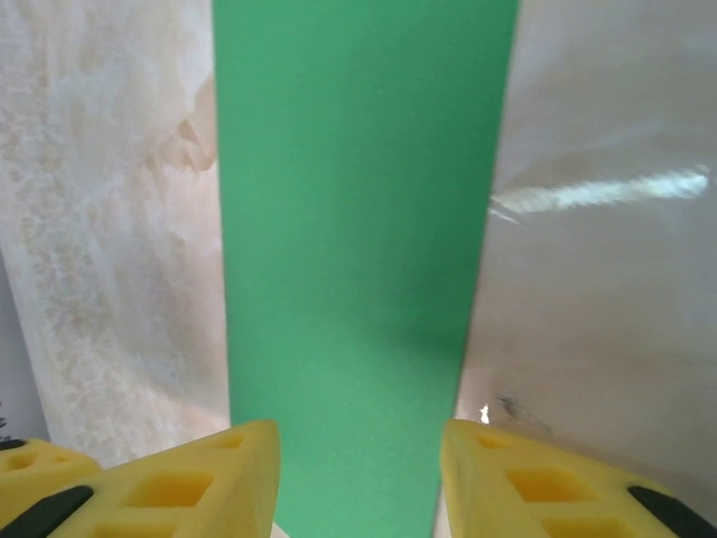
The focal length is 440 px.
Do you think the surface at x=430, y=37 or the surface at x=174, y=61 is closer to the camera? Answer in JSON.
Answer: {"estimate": "surface at x=430, y=37"}
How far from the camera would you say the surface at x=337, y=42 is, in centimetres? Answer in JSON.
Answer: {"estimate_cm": 10.4}
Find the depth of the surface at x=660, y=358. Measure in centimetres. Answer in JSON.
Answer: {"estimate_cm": 7.1}
